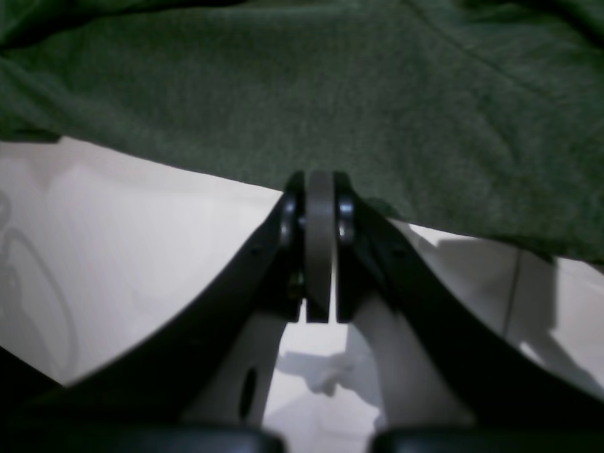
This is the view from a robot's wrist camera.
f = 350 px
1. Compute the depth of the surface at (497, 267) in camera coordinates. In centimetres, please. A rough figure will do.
It's roughly 13 centimetres from the lens.
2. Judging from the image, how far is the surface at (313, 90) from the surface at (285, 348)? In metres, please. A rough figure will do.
~0.13 metres
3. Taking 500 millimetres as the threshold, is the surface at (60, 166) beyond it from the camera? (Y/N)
N
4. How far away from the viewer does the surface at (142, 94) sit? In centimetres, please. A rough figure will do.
It's about 22 centimetres away.
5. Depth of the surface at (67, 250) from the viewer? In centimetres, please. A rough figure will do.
Somewhere near 28 centimetres.
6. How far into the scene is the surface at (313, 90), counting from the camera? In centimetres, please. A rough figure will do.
Approximately 16 centimetres.
